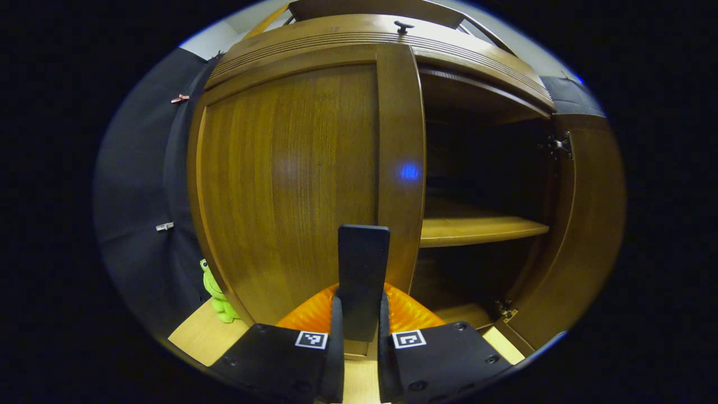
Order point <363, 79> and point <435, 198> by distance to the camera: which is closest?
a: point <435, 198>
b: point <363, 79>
b

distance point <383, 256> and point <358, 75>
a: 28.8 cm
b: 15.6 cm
b

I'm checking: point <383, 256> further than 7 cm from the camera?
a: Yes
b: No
a

